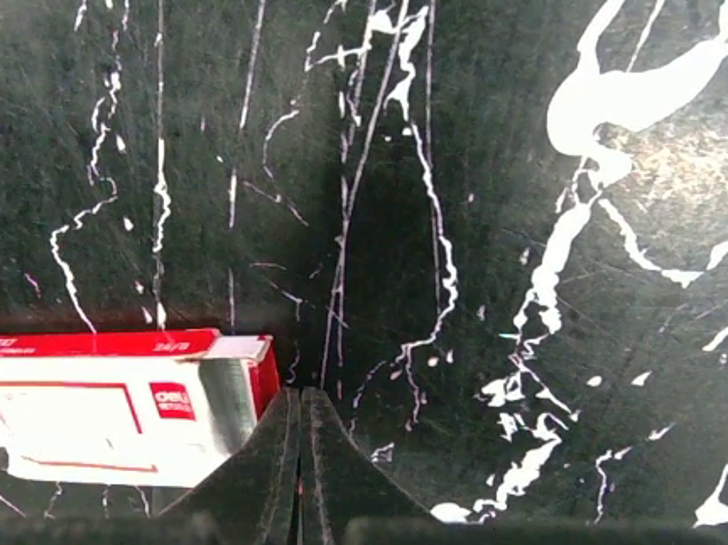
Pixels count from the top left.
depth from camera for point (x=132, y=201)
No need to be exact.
0.13 m
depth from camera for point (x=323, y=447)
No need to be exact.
0.11 m
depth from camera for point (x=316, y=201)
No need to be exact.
0.13 m
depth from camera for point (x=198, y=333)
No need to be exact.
0.14 m
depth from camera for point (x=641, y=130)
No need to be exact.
0.11 m
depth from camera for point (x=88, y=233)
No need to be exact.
0.14 m
